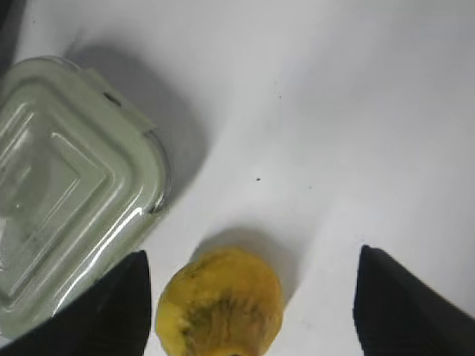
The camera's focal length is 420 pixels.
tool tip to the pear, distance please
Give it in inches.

3.5 in

